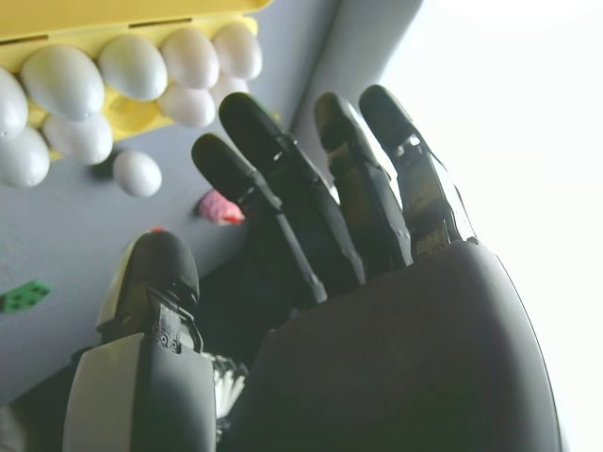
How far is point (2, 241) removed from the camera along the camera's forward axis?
0.266 m

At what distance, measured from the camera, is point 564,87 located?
0.287 meters

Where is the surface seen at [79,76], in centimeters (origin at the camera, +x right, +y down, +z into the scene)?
(-13.2, -8.7, 16.5)

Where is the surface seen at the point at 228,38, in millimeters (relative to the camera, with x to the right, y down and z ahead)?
(-69, -151, 233)

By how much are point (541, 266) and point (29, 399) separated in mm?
865

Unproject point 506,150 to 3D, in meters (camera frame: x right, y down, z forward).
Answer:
(0.215, -0.097, 0.350)

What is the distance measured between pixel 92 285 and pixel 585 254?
2.150 ft

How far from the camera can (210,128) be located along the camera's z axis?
35.7 centimetres

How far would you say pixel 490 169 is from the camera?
1.223ft

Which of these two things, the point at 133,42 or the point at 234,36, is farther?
the point at 234,36

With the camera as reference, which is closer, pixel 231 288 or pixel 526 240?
pixel 526 240

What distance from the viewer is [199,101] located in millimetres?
239

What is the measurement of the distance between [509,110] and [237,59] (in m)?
0.280

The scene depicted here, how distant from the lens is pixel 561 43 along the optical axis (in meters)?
0.270

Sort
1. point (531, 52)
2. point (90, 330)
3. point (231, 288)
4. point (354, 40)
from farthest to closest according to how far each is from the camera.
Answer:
point (231, 288) > point (90, 330) > point (354, 40) > point (531, 52)

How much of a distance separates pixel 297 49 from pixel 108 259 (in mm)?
368

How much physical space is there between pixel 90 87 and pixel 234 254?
675 millimetres

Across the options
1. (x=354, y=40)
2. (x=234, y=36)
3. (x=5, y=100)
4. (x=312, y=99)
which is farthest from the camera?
(x=312, y=99)

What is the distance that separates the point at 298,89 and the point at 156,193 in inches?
9.38

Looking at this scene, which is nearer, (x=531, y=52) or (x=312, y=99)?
(x=531, y=52)

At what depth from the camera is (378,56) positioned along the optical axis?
0.362 metres

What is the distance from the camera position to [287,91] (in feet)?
1.373

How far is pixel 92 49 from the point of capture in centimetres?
17.7
